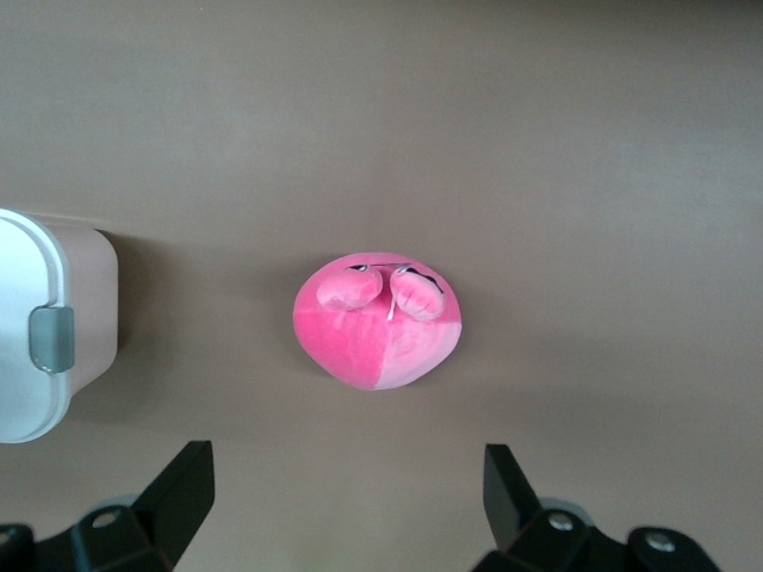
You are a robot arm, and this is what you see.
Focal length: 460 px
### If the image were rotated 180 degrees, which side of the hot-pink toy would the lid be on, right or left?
Right.

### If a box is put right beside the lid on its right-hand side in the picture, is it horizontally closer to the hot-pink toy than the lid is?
Yes.

